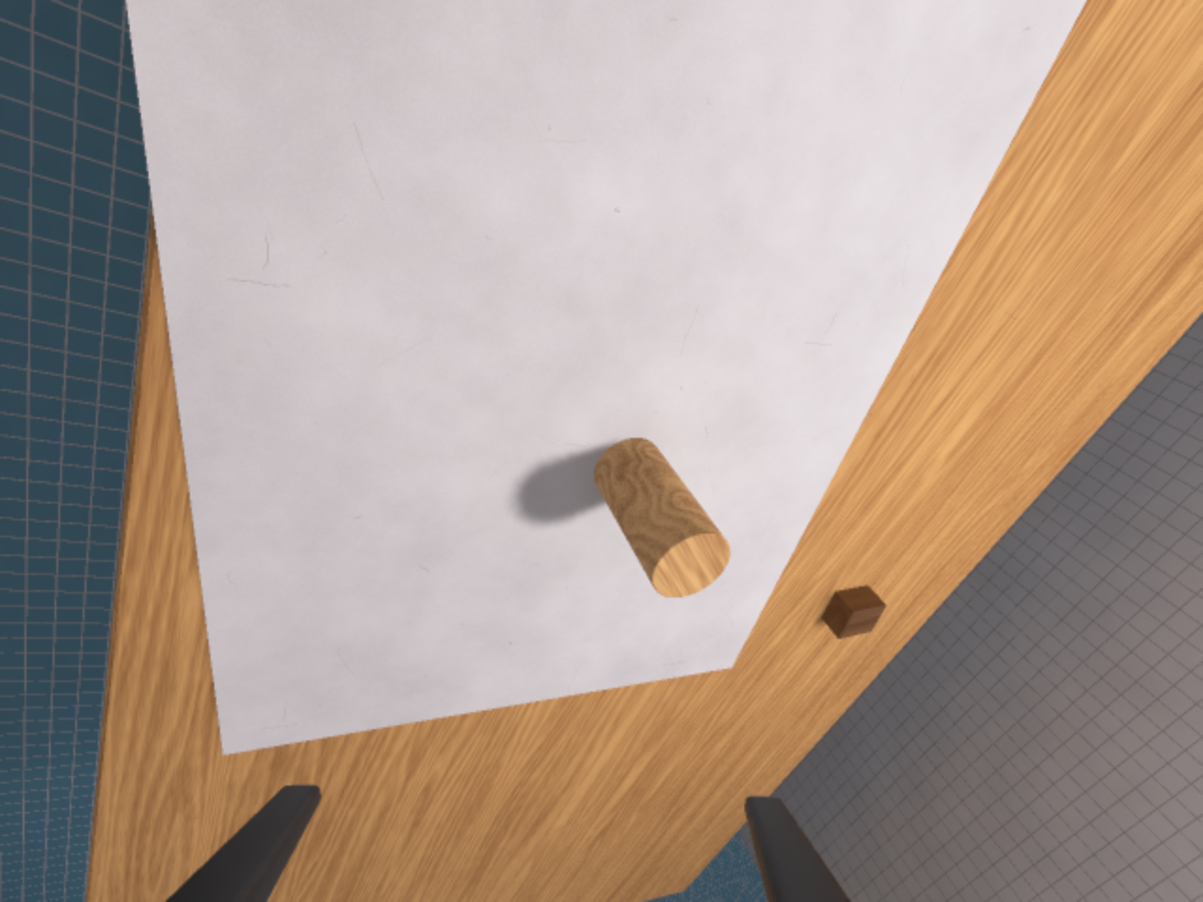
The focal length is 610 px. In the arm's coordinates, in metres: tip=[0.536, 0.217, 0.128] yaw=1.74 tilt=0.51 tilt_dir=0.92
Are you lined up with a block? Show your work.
Block: at (854, 611)
Spot straight below the gripper: (416, 349)
Offset right in the image ≈ 0.270 m
Offset up in the image ≈ -0.239 m
Image right, in the arm's axes = (cos(yaw), sin(yaw)) = (cos(1.74), sin(1.74)) = (-0.168, 0.986)
Image up, in the arm's axes = (-sin(yaw), cos(yaw)) = (-0.986, -0.168)
Move = offset right × image right + offset up × image up = 0.270 × (-0.168, 0.986) + (-0.239) × (-0.986, -0.168) = (0.190, 0.306) m
Target = tip + move = (0.536, 0.217) + (0.190, 0.306) = (0.726, 0.523) m
Length of the move = √(0.190² + 0.306²) = 0.360 m
Lined up (within 0.02 m)? 0.360 ≥ 0.02, so no
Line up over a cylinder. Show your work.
Cylinder: at (660, 519)
Spot straight below the gripper: (416, 349)
Offset right in the image ≈ 0.083 m
Offset up in the image ≈ -0.064 m
Image right, in the arm's axes = (cos(yaw), sin(yaw)) = (cos(1.74), sin(1.74)) = (-0.168, 0.986)
Image up, in the arm's axes = (-sin(yaw), cos(yaw)) = (-0.986, -0.168)
Move = offset right × image right + offset up × image up = 0.083 × (-0.168, 0.986) + (-0.064) × (-0.986, -0.168) = (0.049, 0.093) m
Target = tip + move = (0.536, 0.217) + (0.049, 0.093) = (0.585, 0.310) m
Length of the move = √(0.049² + 0.093²) = 0.105 m
Lined up before moving (within 0.02 m)? 0.105 ≥ 0.02, so no
